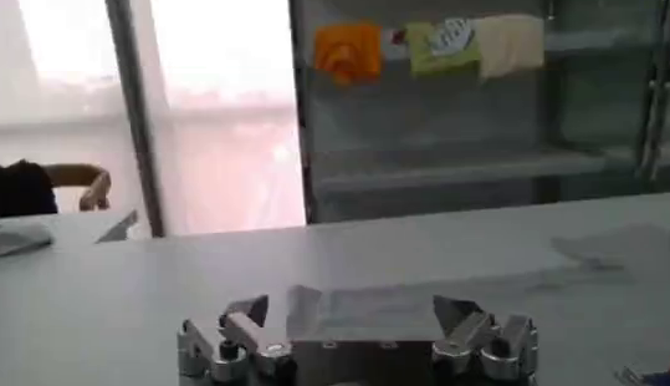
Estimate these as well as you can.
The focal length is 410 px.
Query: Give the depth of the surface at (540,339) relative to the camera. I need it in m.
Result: 0.36 meters
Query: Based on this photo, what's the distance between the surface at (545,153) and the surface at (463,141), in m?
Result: 0.32 meters
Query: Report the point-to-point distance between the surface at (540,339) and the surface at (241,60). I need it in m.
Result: 1.57 meters
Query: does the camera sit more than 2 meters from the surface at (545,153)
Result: no
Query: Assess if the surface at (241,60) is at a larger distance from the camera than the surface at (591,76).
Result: yes
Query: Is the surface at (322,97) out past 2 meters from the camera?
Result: no
